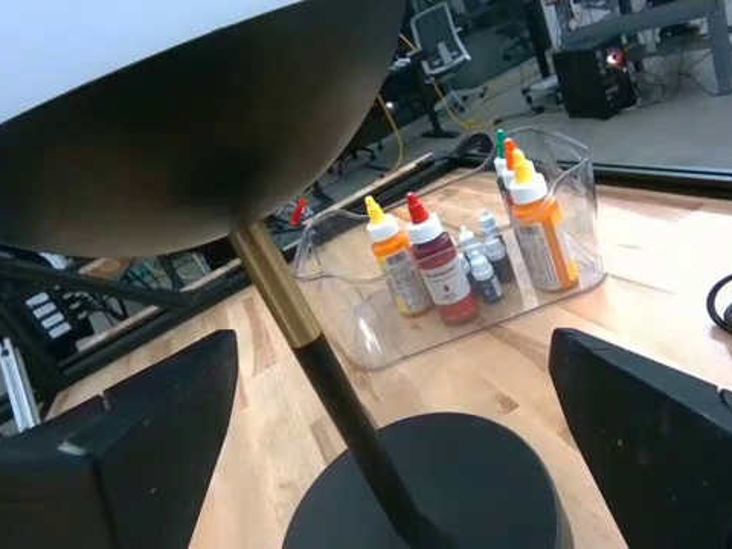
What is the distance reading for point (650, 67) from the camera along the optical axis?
3.282 metres

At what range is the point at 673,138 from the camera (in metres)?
2.635

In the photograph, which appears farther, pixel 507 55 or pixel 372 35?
pixel 507 55

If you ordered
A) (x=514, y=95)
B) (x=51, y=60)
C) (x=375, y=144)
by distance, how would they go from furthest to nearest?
(x=375, y=144) → (x=514, y=95) → (x=51, y=60)

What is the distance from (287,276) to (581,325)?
0.859ft

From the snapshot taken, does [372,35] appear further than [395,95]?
No

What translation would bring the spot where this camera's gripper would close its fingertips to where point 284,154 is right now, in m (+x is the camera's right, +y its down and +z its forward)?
(-0.031, -0.050, 0.024)

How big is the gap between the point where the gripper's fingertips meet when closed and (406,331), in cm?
35.9

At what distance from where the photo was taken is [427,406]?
1.202 feet

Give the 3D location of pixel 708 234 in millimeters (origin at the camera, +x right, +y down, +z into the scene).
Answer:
(277, -33, 402)

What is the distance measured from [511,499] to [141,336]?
0.658 metres

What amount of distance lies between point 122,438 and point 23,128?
74 millimetres

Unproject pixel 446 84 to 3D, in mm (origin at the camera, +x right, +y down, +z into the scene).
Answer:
(874, -2077, 5415)

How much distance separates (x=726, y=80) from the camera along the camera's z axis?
286.8 cm

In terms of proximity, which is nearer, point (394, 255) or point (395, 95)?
point (394, 255)

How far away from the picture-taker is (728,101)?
273.3 cm

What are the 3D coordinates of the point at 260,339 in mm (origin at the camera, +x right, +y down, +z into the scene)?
(-126, 77, 589)

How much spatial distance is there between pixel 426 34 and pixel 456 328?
5448 mm

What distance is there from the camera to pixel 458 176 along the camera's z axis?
2.663 feet

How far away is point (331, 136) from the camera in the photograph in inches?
5.75

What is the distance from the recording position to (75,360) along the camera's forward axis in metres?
0.763

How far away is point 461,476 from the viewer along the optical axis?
10.41 inches

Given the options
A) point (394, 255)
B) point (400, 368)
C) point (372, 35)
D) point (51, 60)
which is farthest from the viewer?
point (394, 255)

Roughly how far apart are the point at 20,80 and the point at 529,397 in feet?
1.046

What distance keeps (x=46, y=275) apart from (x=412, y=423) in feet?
2.004

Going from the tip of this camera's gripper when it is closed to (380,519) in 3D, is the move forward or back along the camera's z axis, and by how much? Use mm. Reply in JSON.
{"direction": "forward", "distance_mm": 154}

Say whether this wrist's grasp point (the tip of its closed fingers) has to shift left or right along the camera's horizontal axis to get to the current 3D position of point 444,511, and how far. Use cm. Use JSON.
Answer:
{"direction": "right", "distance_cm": 3.0}
